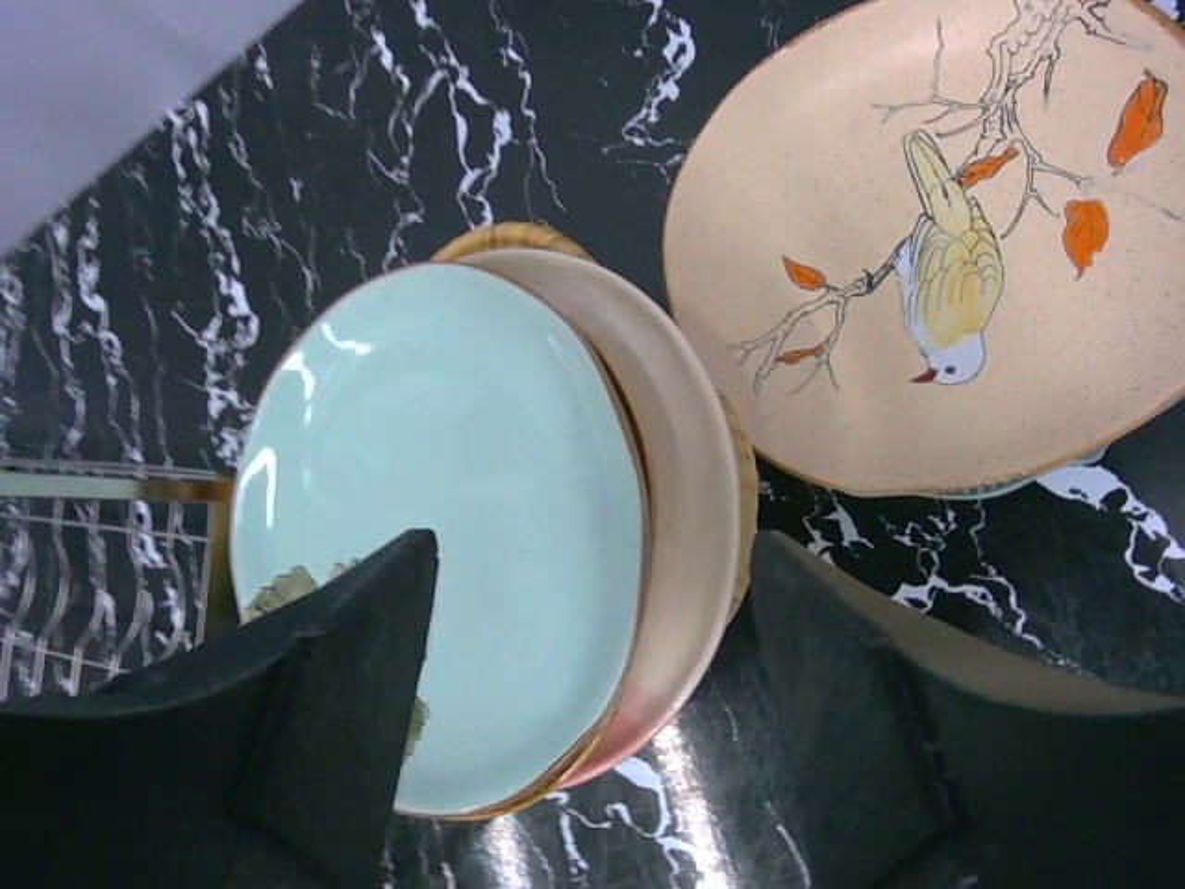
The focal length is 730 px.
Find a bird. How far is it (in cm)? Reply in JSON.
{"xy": [926, 260], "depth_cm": 28.4}
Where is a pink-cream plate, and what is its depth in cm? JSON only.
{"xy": [698, 521], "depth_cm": 23.8}
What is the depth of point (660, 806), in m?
0.33
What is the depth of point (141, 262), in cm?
53.9
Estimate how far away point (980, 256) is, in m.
0.28
